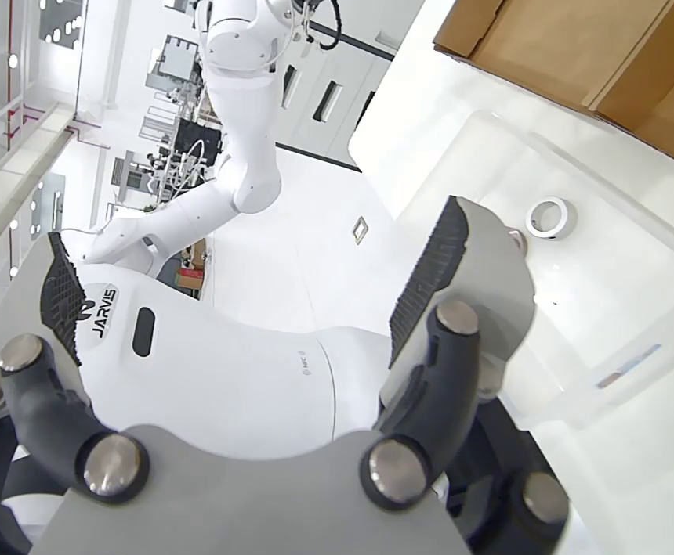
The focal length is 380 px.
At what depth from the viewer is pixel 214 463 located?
64 mm

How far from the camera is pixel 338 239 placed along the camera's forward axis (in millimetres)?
2547

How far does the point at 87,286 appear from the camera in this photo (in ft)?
1.381

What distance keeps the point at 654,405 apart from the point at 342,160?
945 millimetres

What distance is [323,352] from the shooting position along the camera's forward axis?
57.3 cm

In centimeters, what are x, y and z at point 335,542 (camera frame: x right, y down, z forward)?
(-0.1, 3.6, 5.8)

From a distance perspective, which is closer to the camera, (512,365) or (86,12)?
(512,365)

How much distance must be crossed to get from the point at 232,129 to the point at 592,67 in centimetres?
45.6

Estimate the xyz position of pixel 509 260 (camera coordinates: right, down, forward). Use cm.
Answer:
(3.6, -0.4, 8.9)

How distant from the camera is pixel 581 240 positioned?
44.6 cm

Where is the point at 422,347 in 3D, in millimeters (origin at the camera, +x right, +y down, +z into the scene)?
(16, 14, 81)

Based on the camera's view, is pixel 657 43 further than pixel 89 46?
No

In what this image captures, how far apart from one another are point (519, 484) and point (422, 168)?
2.224 ft

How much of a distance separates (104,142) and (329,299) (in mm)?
4801

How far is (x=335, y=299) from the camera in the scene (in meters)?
2.436

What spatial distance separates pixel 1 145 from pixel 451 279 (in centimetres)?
675.3

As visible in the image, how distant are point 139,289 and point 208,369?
135 mm

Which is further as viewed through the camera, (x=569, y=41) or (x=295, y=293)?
(x=295, y=293)

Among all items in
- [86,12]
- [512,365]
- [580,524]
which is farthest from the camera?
[86,12]

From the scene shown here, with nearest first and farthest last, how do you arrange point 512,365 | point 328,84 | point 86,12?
point 512,365
point 328,84
point 86,12

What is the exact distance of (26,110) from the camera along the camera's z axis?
178.48 inches

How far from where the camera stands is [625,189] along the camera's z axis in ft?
1.358

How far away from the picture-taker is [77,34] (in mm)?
4144
